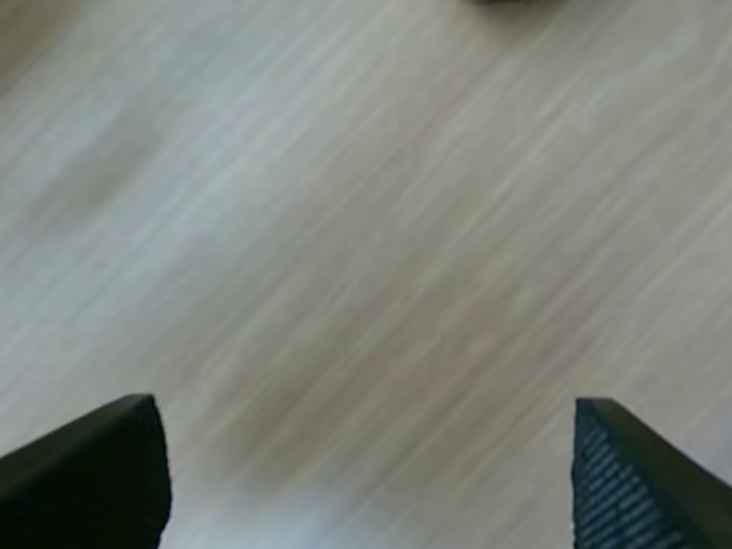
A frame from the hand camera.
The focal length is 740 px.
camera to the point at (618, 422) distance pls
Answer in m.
0.103 meters
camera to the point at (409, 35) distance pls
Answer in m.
0.146 meters
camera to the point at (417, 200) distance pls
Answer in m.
0.146 meters
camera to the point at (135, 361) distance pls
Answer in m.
0.152 meters
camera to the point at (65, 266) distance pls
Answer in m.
0.154 meters
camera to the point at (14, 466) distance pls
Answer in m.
0.091 meters
